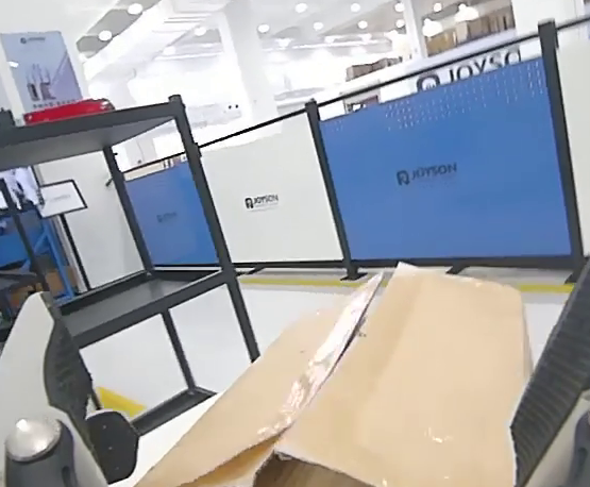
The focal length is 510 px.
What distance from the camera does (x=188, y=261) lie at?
14.986 ft

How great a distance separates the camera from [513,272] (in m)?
2.663

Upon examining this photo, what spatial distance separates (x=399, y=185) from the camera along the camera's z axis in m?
3.021

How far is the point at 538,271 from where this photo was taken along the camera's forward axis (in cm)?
257.4

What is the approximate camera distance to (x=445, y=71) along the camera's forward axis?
8.750ft

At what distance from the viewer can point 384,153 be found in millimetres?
3025

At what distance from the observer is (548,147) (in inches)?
92.14

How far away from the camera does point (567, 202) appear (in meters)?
2.361
